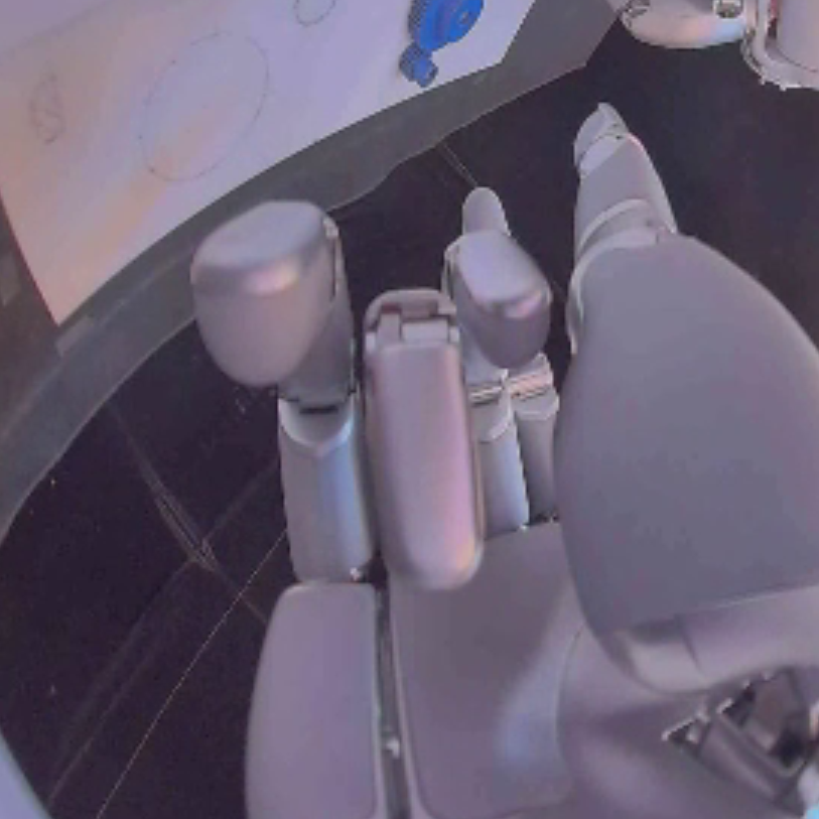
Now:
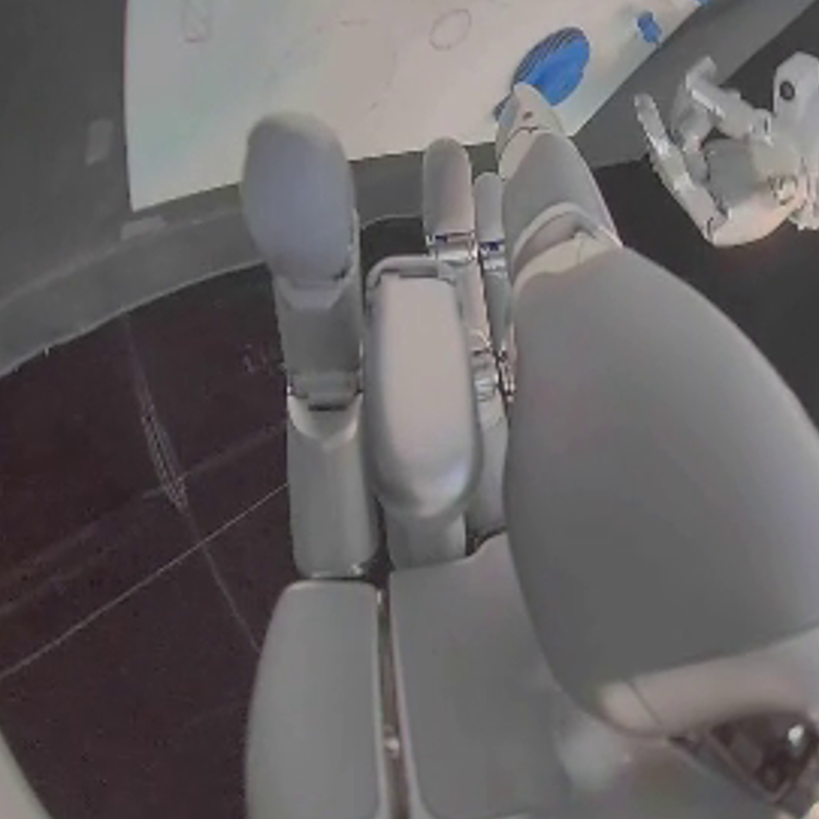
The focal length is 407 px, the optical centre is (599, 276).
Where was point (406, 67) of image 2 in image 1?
[281, 58]
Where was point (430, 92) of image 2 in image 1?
[318, 71]
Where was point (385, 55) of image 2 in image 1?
[252, 56]
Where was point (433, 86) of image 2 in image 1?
[319, 64]
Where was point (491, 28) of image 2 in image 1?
out of view
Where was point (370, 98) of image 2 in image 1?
[253, 105]
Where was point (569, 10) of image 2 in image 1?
out of view
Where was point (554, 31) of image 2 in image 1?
out of view
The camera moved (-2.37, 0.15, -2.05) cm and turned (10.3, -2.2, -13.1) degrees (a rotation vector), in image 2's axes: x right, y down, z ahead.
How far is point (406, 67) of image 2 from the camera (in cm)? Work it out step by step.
In image 1: (281, 58)
Lens distortion: too large to triangulate
Depth by eye ≈ 18.5 cm
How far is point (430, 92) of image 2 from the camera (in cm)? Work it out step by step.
In image 1: (318, 71)
Lens distortion: too large to triangulate
Depth by eye ≈ 21.6 cm
